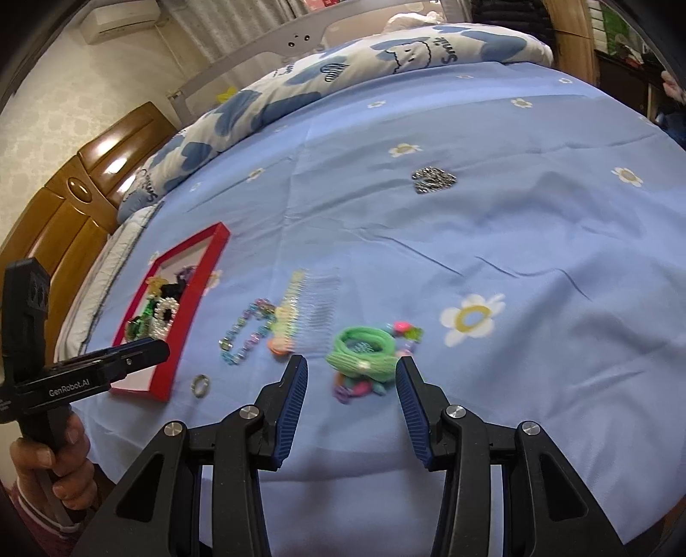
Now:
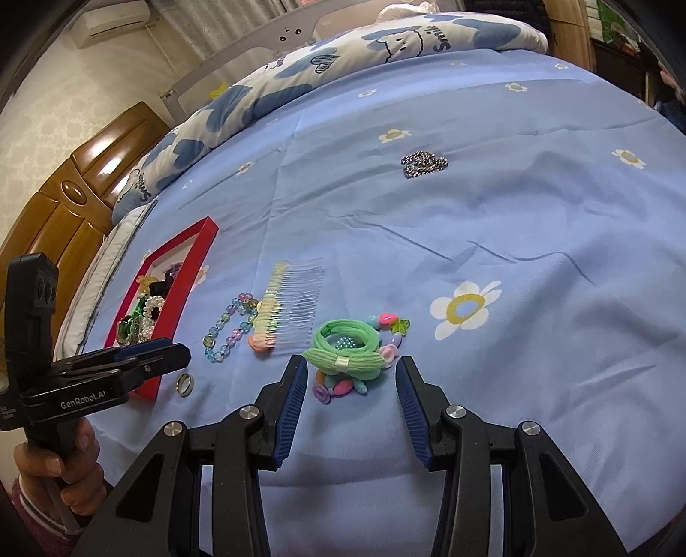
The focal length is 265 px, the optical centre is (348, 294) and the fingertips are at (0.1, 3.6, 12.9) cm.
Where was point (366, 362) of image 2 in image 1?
[384, 365]
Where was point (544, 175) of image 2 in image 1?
[547, 194]
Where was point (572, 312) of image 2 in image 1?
[567, 324]
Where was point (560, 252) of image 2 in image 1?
[558, 269]
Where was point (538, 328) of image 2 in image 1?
[537, 337]
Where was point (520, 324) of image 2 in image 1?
[521, 333]
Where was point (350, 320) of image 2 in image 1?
[368, 327]
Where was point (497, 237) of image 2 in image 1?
[502, 253]
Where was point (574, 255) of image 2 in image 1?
[571, 272]
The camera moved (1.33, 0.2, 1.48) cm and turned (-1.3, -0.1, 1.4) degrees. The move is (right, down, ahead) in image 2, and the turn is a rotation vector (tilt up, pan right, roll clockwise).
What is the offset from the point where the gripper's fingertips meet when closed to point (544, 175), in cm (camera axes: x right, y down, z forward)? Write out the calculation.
Same point in image 1: (547, 194)
Lens distortion: too large to triangulate
Estimated depth ~ 17.2 cm
Right of the camera ~ 17.7 cm
Down from the camera ~ -10.8 cm
Offset = (right, down, depth) - fingertips = (17.7, -10.8, 17.2) - (0.1, 3.6, 12.9) = (17.6, -14.4, 4.3) cm
Would the fingertips close on that exact spot? no
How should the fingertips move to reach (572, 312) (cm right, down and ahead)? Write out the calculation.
Same point in image 1: (567, 324)
Lens distortion: too large to triangulate
Estimated depth ~ 11.0 cm
Right of the camera ~ 12.7 cm
Down from the camera ~ 1.1 cm
Offset = (right, down, depth) - fingertips = (12.7, 1.1, 11.0) - (0.1, 3.6, 12.9) = (12.6, -2.5, -1.9) cm
Would the fingertips close on that exact spot? no
